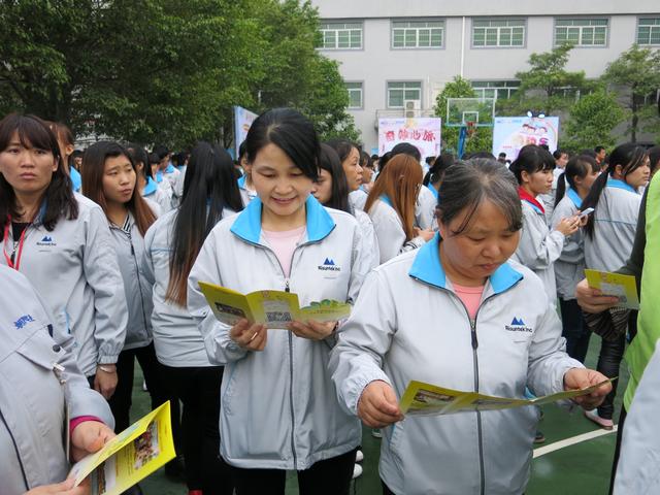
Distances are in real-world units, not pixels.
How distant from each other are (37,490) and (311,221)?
1157 mm

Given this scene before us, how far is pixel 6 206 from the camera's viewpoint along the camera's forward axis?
2.37m

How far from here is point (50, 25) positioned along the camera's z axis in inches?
396

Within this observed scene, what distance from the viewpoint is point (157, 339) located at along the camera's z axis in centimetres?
262

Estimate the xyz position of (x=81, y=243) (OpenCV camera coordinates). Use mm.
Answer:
(-1105, -16, 2410)

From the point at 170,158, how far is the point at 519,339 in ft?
34.4

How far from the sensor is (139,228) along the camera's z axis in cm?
314

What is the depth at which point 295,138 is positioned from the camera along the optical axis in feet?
6.10

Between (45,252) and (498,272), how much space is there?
6.08 feet

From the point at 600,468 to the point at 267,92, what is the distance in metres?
19.9

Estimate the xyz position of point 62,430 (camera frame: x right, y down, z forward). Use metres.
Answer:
(-0.70, 0.48, 1.41)

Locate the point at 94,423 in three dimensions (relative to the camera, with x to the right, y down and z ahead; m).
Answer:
(-0.64, 0.48, 1.47)

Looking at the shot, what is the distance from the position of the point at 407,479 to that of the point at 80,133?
1268 cm

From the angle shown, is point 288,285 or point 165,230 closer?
point 288,285

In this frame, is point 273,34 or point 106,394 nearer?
point 106,394

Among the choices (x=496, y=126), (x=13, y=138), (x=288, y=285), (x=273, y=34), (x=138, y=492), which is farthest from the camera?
(x=273, y=34)

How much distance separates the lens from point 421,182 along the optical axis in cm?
383

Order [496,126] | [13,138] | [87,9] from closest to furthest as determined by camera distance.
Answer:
[13,138] → [87,9] → [496,126]

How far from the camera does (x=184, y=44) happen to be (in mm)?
11609

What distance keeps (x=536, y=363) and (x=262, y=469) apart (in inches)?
40.4

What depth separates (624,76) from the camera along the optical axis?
31.3m

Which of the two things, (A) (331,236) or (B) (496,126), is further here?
(B) (496,126)

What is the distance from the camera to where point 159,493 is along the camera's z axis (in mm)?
3070
